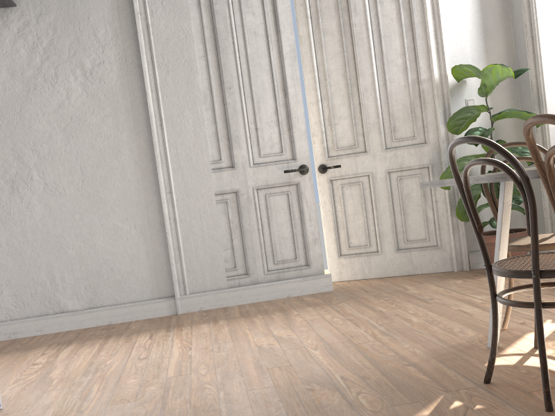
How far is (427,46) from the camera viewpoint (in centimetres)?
504

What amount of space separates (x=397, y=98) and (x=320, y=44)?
80cm

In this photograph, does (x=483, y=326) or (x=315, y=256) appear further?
(x=315, y=256)

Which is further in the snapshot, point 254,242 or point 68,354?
point 254,242

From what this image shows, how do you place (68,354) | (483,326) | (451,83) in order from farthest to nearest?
1. (451,83)
2. (68,354)
3. (483,326)

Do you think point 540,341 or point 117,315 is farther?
point 117,315

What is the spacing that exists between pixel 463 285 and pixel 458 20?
7.11 feet

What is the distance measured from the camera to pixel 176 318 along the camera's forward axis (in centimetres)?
456

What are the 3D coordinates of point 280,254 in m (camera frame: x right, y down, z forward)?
(0.03, 0.37, 4.91)

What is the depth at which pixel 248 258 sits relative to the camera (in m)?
4.85

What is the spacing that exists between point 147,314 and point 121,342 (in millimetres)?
778

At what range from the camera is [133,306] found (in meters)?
4.69

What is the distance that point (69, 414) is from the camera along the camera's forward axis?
8.44 feet

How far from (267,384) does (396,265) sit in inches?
109

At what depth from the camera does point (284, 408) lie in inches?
91.2

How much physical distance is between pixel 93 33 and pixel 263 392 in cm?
327

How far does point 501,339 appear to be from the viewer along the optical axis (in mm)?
2884

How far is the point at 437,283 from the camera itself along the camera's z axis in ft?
15.2

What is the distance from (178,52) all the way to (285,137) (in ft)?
3.42

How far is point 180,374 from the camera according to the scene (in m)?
2.98

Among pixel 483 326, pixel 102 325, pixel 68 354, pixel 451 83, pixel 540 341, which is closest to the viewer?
pixel 540 341

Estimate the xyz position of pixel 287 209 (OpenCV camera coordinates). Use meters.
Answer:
(0.08, 0.01, 4.92)

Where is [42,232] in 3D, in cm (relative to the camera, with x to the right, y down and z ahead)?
(-178, 18, 463)
